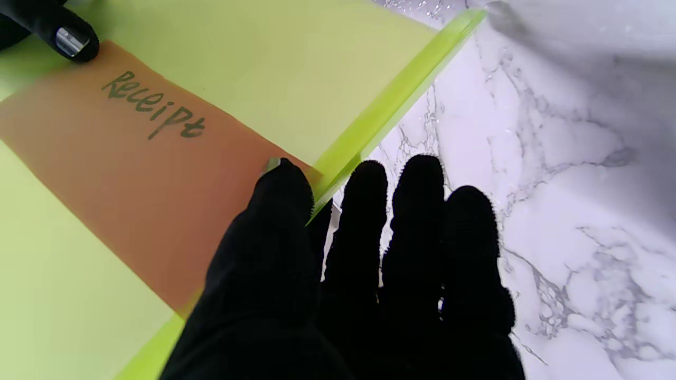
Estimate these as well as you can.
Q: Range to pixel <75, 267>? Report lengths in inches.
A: Approximately 5.2in.
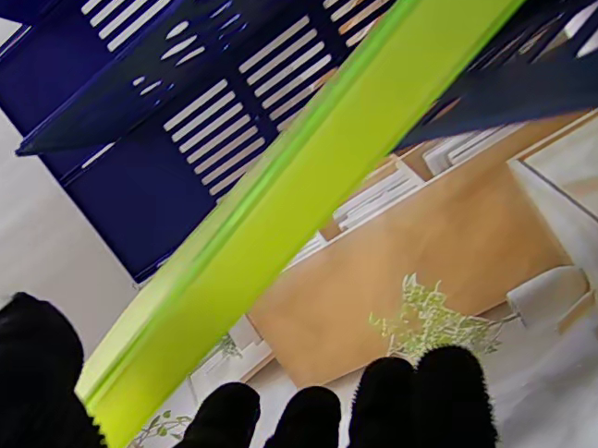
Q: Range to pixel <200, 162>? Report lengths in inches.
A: Approximately 12.4in.
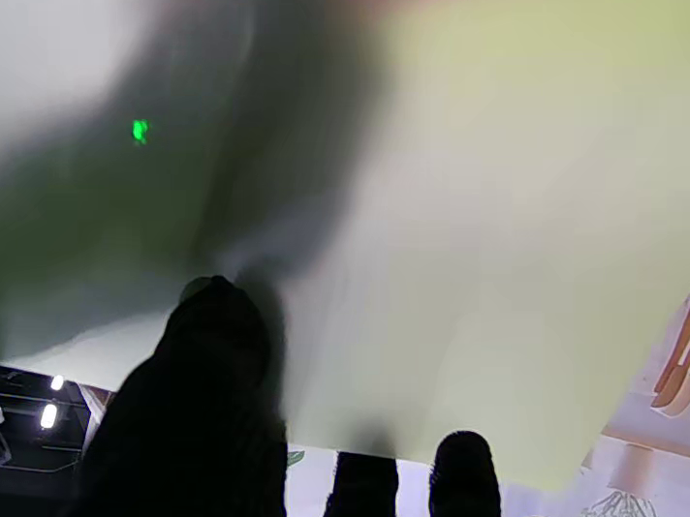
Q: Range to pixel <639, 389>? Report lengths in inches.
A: Approximately 21.3in.
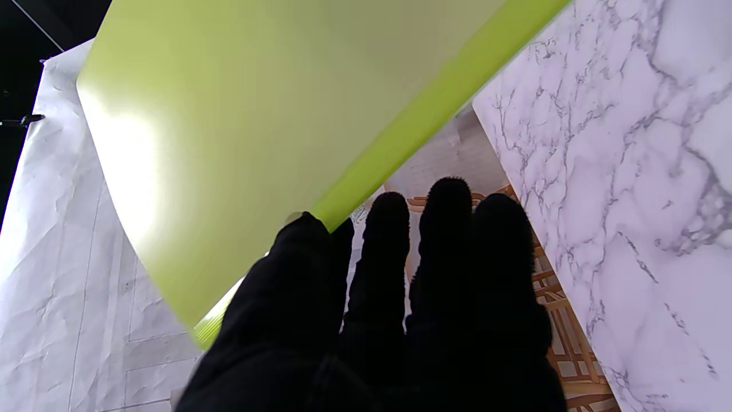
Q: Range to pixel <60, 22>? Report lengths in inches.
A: Approximately 99.0in.
